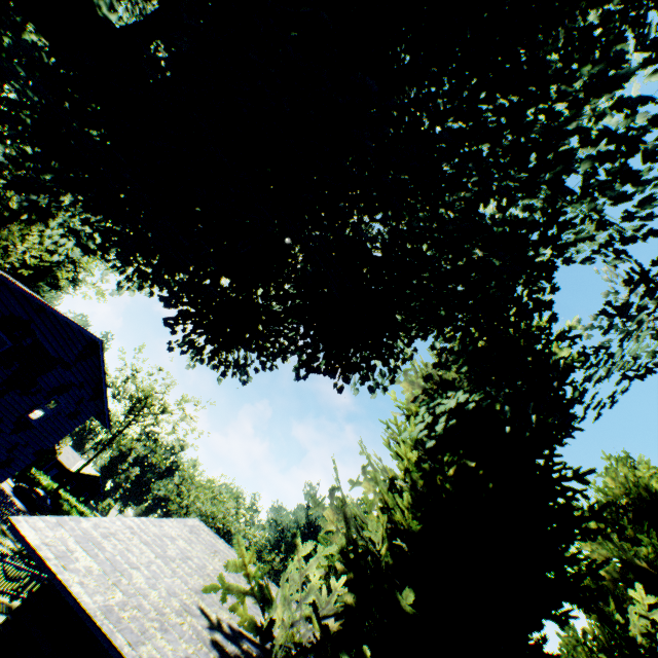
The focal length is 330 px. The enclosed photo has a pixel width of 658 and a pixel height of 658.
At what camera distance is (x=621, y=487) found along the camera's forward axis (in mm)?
19438

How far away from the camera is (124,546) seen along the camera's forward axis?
699 centimetres

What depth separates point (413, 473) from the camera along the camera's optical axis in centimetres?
880

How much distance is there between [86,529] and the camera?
668 centimetres

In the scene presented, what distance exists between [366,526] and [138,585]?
5930mm

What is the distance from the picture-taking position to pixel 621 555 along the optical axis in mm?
18172

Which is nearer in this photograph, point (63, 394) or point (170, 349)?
point (170, 349)

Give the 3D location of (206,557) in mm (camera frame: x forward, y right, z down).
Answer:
(8977, -3352, 6242)

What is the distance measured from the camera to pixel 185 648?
210 inches

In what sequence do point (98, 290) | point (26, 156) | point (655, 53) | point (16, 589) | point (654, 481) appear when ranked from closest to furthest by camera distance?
point (26, 156) → point (655, 53) → point (16, 589) → point (654, 481) → point (98, 290)

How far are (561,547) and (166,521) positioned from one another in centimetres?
1045

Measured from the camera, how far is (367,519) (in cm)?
910

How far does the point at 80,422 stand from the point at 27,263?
125ft

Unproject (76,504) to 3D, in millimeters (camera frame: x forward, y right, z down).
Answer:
(50594, -38815, 26957)

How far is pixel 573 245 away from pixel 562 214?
3.54 ft

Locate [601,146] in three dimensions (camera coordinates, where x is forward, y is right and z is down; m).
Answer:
(9.43, 7.82, -5.23)

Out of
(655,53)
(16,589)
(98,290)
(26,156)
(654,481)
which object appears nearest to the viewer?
(26,156)

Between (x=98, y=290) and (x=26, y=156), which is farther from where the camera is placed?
(x=98, y=290)

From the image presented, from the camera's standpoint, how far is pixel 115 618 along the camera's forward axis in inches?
197

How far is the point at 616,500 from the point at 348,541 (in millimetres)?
20815

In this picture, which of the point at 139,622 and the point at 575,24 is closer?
the point at 139,622

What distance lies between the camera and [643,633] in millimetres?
14648

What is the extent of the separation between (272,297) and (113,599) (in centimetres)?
696
